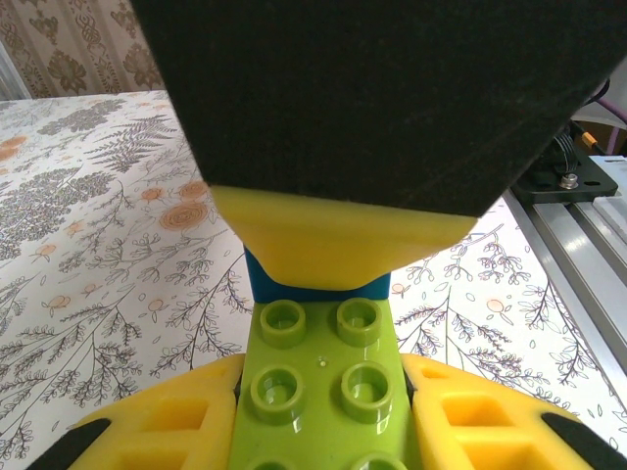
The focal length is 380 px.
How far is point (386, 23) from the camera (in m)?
0.034
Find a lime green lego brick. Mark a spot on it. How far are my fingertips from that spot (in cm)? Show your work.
Where the fingertips would meet: at (324, 375), depth ≈ 9.4 cm
Lime green lego brick: at (323, 405), depth ≈ 6.8 cm
Ahead = object depth - fingertip depth = 6.8 - 9.4 = -2.6 cm
Right of the fingertips ≈ -0.1 cm
Down from the fingertips ≈ -0.4 cm
Total distance = √(ahead² + right² + down²) = √((-2.6)² + (-0.1)² + (-0.4)²) = 2.6 cm
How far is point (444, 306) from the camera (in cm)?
21.8
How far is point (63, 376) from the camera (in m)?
0.202
